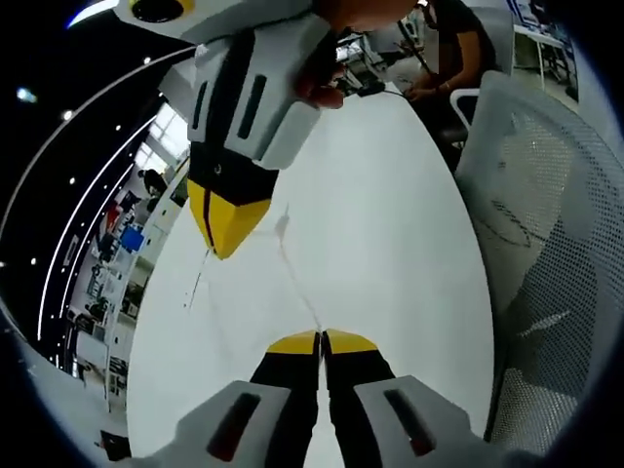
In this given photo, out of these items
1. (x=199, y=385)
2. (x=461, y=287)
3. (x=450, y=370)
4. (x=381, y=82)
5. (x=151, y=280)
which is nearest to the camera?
(x=450, y=370)

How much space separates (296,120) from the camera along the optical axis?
0.068 meters

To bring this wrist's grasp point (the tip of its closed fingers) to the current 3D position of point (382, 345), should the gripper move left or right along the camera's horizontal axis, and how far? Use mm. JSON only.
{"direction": "right", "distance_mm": 72}

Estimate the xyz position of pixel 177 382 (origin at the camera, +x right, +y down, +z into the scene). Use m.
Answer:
(-0.324, 0.343, 0.301)

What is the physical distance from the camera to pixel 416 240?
9.26 inches

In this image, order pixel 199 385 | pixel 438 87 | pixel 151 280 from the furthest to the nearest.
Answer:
pixel 151 280, pixel 438 87, pixel 199 385

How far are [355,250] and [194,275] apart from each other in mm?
451

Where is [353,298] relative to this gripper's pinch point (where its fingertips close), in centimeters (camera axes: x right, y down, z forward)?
(4.6, 2.7, 11.5)

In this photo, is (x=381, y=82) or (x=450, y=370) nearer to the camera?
(x=450, y=370)

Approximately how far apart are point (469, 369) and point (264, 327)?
0.274 m

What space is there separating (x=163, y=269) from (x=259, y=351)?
0.719 m

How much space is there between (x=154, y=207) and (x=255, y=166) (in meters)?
4.112

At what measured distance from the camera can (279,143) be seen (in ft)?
0.235

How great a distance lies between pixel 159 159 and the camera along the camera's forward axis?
4376mm

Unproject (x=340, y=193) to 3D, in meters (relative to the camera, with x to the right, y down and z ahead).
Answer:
(0.041, -0.073, 0.355)

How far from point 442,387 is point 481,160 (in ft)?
0.852

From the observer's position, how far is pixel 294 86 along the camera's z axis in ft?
0.194

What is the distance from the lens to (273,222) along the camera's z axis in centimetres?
41.1

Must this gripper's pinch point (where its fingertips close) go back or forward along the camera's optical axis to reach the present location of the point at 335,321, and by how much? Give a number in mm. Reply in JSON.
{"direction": "forward", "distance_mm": 110}

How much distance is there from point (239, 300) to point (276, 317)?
0.101 metres

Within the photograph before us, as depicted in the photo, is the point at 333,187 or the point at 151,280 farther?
the point at 151,280

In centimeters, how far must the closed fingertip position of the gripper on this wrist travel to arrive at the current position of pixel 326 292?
14.2

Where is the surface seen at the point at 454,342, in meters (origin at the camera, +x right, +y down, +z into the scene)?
(0.136, 0.107, 0.150)

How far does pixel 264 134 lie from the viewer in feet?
0.224

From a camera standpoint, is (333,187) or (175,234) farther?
(175,234)

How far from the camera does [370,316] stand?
216 mm

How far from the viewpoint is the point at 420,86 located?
0.667 m
